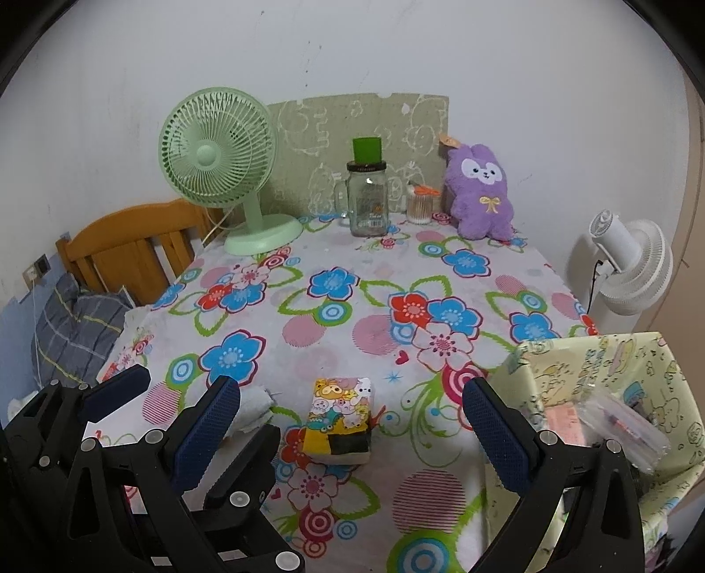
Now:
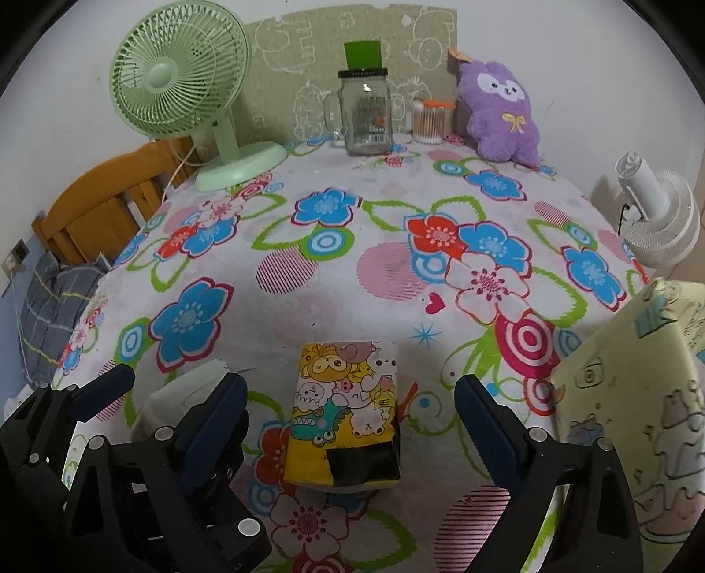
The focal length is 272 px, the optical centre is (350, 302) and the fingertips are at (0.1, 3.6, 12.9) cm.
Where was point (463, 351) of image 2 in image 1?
[417, 388]
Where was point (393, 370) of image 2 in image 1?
[368, 394]
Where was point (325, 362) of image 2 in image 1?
[329, 388]
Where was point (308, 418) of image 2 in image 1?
[318, 418]
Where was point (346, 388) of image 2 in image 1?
[341, 403]
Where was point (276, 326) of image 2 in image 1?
[297, 368]
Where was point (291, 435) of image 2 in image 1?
[307, 428]
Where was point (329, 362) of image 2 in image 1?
[332, 388]
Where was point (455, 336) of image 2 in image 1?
[413, 378]
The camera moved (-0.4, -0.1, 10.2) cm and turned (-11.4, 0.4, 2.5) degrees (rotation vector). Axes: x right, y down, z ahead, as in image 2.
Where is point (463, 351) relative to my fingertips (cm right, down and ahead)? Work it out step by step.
Same point in image 1: (417, 388)
Lens distortion: small
Corrected for the turn = (417, 388) rotated by (11.4, -0.4, -2.5) degrees = (415, 328)
Shift in x = 415 − 463 = -48 px
Pixels from centre = 415 − 350 = 65 px
Depth = (focal length × move right − pixels from centre × move ahead) ÷ shift = (272 × (-0.4) − 65 × 10.2) ÷ (-48) = (-108.8 − 663) ÷ (-48) = -771.8 ÷ (-48) = 16.1 cm
Right of the camera ≈ 7.2 cm
Down from the camera ≈ 3.1 cm
Offset = (right, down, depth) − fingertips = (7.2, 3.1, 16.1) − (0.1, 3.6, 12.9) = (7.1, -0.5, 3.2) cm
Between the fingers? no
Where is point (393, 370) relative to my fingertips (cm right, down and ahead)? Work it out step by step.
Same point in image 1: (368, 394)
Lens distortion: too large to triangulate
Estimated depth ≈ 12.7 cm
Right of the camera ≈ 2.1 cm
Down from the camera ≈ 3.3 cm
Offset = (right, down, depth) − fingertips = (2.1, 3.3, 12.7) − (0.1, 3.6, 12.9) = (2.0, -0.3, -0.2) cm
Between the fingers? yes
